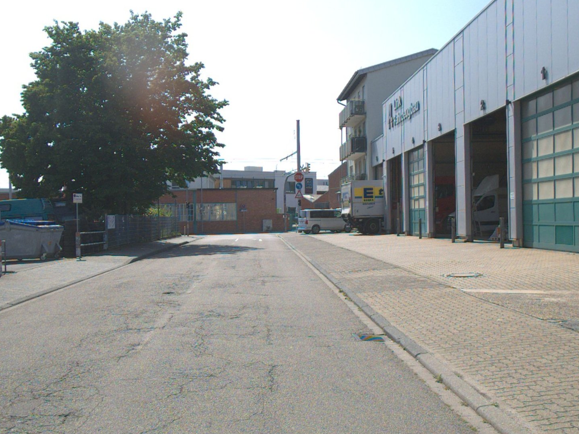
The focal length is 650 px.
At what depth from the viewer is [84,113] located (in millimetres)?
36935

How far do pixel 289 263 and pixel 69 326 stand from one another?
12.9 meters

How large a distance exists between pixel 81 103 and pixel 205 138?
285 inches

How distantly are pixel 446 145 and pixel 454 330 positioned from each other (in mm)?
38329

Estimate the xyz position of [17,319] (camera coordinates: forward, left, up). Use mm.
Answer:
(10354, 4415, -1587)

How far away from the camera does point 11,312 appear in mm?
11289

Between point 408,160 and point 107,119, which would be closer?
point 107,119

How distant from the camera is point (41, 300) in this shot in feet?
42.3

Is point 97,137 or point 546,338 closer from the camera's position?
point 546,338

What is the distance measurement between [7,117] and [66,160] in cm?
666

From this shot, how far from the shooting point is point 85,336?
28.3 feet

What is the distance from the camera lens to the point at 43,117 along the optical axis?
111ft

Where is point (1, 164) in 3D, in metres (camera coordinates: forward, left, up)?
(34.51, 15.59, 2.72)

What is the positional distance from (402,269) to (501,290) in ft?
16.9

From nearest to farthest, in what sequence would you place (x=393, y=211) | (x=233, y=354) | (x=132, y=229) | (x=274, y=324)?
(x=233, y=354)
(x=274, y=324)
(x=132, y=229)
(x=393, y=211)

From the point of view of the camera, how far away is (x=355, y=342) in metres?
8.21

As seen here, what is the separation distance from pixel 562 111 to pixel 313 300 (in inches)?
441

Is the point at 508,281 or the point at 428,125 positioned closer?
the point at 508,281

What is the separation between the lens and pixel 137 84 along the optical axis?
37.8m

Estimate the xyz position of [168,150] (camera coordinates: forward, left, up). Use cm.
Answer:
(3441, 650, 339)

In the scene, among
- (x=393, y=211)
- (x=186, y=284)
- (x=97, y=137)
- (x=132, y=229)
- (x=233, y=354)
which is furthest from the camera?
(x=393, y=211)

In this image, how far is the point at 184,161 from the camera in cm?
3506

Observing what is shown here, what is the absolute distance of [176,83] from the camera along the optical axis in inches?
1413
